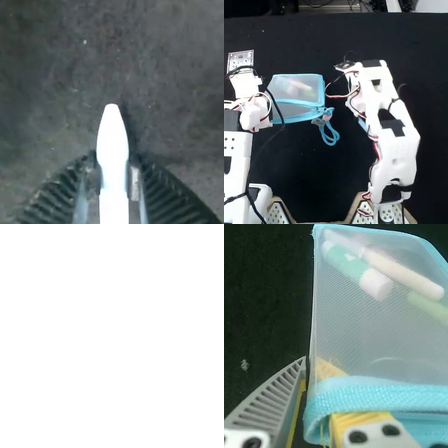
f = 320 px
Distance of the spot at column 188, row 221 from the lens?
~9.2 centimeters

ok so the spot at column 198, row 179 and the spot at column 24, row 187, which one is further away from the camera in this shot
The spot at column 24, row 187

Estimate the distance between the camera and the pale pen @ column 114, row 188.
~12.8 centimeters

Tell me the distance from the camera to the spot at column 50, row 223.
~9.3 centimeters

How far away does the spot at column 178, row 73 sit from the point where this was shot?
~10.5 centimeters

